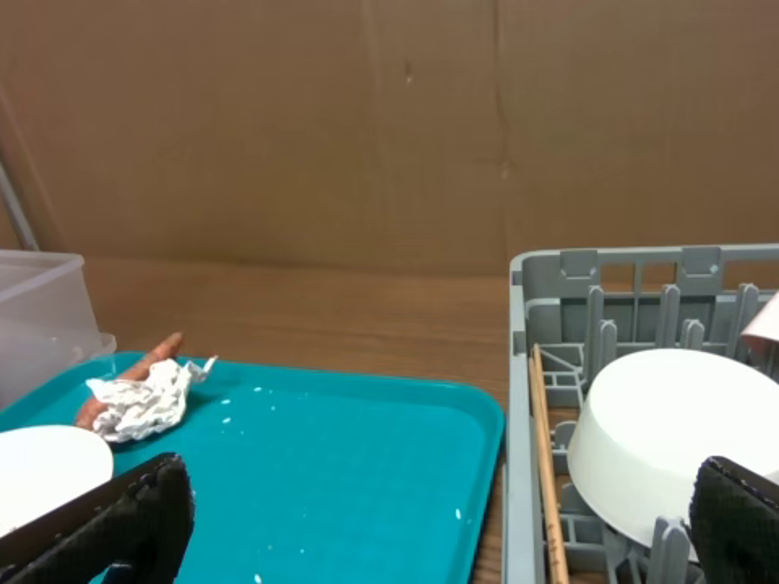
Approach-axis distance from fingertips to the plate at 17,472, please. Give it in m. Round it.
0.21 meters along the approach axis.
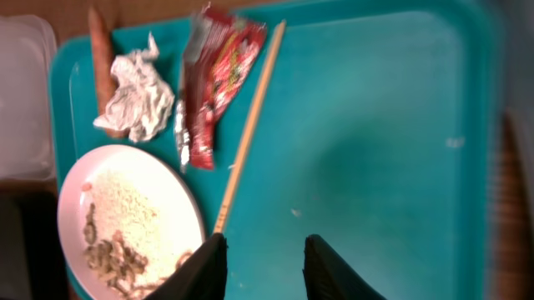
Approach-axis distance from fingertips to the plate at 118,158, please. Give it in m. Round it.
0.18 meters along the approach axis.
